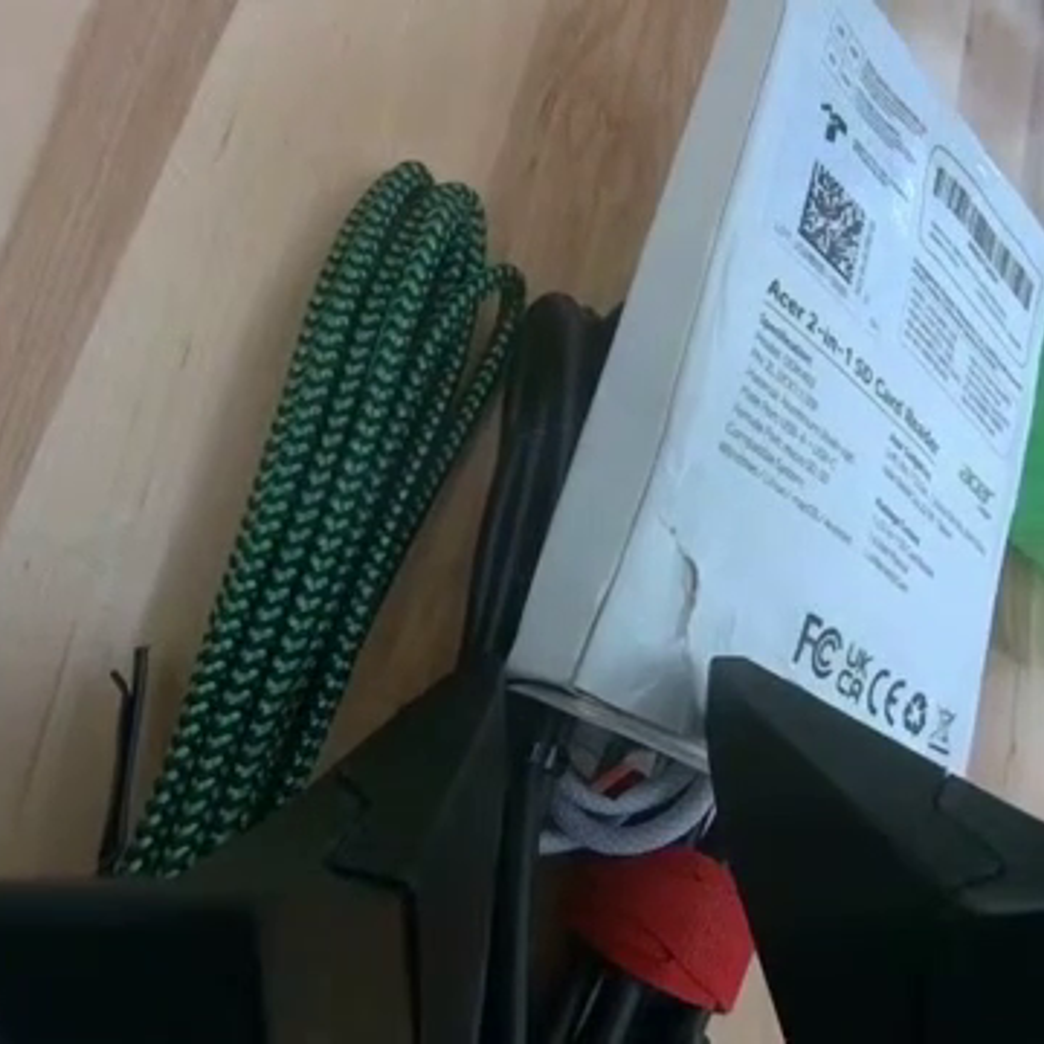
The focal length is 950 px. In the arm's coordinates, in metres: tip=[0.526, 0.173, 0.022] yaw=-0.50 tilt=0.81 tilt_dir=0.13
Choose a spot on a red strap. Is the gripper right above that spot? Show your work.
Red strap: pixel (653, 903)
Where the gripper would land: (614, 687)
Error right in the image ~ 0.024 m
Error up in the image ~ -0.033 m
Image right, in the arm's axes = (cos(yaw), sin(yaw)) = (cos(-0.50), sin(-0.50)) = (0.878, -0.479)
Image up, in the arm's axes = (-sin(yaw), cos(yaw)) = (0.479, 0.878)
Move = error right * image right + error up * image up = 0.024 * (0.878, -0.479) + (-0.033) * (0.479, 0.878) = (0.005, -0.040) m
Goal = tip + move = (0.526, 0.173) + (0.005, -0.040) = (0.531, 0.133) m
Distance to move = sqrt(0.005**2 + (-0.040)**2) = 0.040 m
Lined up (within 0.02 m)? 0.040 >= 0.02, so no
